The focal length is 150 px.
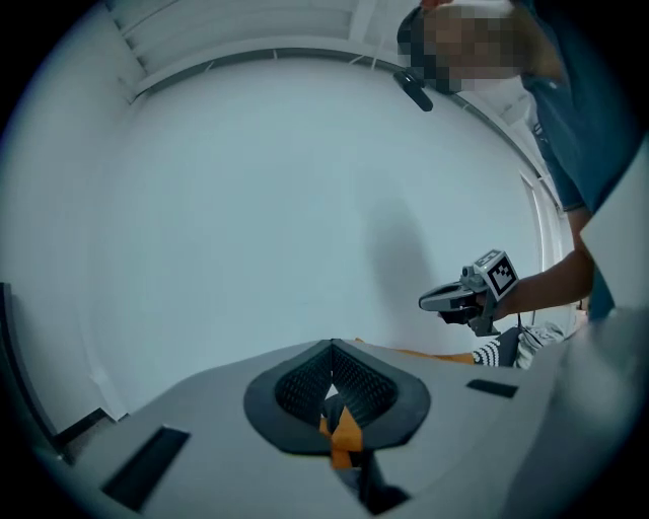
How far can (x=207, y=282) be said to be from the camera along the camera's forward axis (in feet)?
1.60

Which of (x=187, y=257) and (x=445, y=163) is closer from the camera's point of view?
(x=187, y=257)

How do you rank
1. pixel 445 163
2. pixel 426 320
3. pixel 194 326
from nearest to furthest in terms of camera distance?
pixel 194 326 → pixel 426 320 → pixel 445 163

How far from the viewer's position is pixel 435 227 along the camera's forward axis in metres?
0.68

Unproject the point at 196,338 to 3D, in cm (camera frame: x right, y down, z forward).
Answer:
(-50.3, 30.2, 45.3)

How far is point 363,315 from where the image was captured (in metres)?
0.55

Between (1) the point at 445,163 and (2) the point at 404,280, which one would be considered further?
(1) the point at 445,163

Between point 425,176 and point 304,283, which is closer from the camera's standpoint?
point 304,283

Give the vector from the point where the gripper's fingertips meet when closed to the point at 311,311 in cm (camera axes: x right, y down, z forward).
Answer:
(-5.7, 12.7, 41.3)

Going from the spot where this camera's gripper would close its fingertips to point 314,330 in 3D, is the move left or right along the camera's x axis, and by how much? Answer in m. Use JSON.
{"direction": "left", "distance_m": 0.047}

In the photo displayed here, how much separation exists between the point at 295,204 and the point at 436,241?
2.265ft

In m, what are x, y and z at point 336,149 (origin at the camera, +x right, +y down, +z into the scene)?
(0.048, -0.521, 0.626)

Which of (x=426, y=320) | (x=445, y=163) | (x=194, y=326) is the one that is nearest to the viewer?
(x=194, y=326)

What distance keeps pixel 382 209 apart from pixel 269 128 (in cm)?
67.3

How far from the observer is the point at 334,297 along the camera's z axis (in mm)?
541

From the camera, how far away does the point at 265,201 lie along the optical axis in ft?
1.82

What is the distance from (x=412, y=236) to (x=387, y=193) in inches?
9.05

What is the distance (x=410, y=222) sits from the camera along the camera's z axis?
650mm

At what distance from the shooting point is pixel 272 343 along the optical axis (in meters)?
0.49

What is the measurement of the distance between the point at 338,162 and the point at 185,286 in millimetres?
825

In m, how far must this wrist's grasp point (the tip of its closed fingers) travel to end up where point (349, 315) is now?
0.46

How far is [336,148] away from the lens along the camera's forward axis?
626mm

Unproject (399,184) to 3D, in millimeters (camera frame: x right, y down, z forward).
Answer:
(355, -368, 661)

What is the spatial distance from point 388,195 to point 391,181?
8.1cm

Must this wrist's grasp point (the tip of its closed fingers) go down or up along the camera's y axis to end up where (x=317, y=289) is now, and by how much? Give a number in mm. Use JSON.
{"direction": "down", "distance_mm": 50}

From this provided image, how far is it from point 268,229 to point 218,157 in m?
0.45

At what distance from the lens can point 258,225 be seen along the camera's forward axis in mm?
541
